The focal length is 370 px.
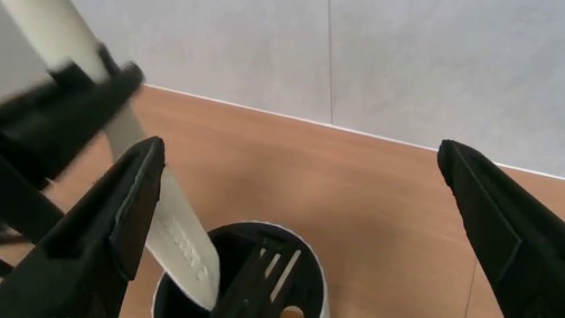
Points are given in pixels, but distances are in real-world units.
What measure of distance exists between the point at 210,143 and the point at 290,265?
547 mm

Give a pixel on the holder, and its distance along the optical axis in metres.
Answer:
[245,305], 0.299 metres

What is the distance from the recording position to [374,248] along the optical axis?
0.566 m

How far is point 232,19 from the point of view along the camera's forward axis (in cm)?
73.0

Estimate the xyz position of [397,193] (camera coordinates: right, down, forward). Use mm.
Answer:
(202, 60, 647)

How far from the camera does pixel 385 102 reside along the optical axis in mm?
669

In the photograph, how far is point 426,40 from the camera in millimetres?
568

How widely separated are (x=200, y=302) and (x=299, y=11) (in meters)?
0.524

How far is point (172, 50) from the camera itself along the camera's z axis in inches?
34.58

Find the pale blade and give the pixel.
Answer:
[180,236]

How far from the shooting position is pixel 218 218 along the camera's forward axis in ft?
2.111

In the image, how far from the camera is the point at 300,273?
1.050ft

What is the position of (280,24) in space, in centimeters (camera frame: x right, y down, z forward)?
(-0.5, -25.3, 68.2)

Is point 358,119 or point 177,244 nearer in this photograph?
point 177,244

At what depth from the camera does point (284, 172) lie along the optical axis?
72.8cm

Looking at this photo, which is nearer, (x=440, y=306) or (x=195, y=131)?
(x=440, y=306)

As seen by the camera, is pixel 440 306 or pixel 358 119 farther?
pixel 358 119

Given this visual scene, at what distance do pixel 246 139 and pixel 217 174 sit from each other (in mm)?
115

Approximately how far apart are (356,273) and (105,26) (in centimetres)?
88.7
